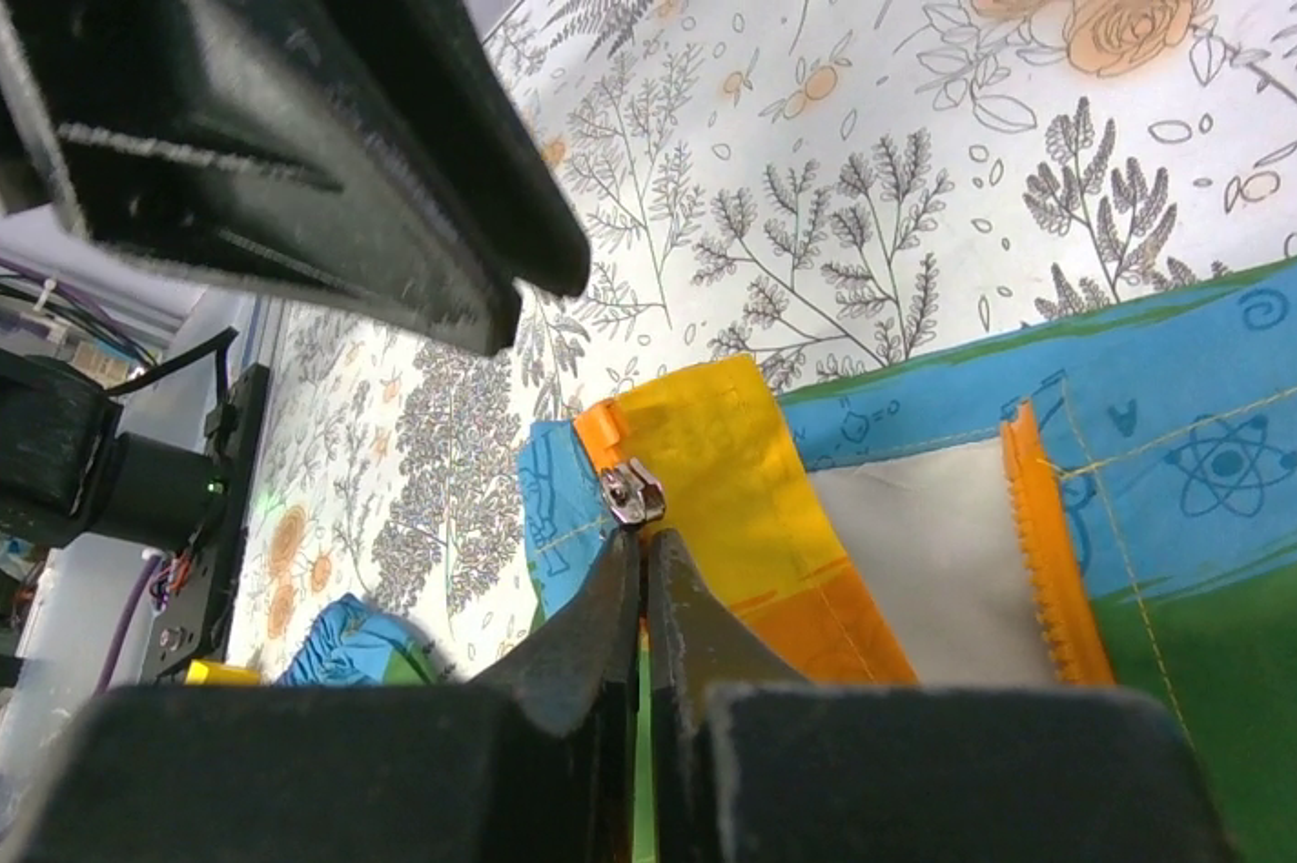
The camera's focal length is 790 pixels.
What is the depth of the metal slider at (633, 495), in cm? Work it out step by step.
True size ≈ 1.2 cm
Edge pixels: (621, 462), (645, 523)
Apparent size = √((645 - 621)² + (523 - 462)²) = 66 px
Depth = focal length × true size / apparent size = 790 × 1.2 / 66 = 14.4 cm
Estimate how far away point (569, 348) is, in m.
0.29
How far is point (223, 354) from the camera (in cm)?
51.5
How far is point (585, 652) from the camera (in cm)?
8.7
